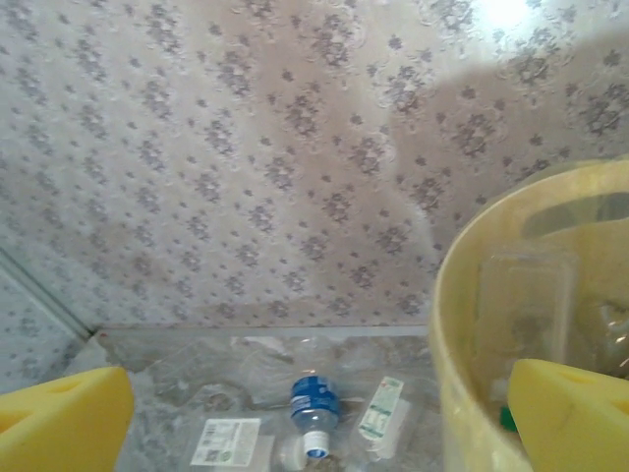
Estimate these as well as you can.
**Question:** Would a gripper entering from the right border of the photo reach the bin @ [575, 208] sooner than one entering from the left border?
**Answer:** yes

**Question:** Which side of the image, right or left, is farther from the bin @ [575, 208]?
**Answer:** left

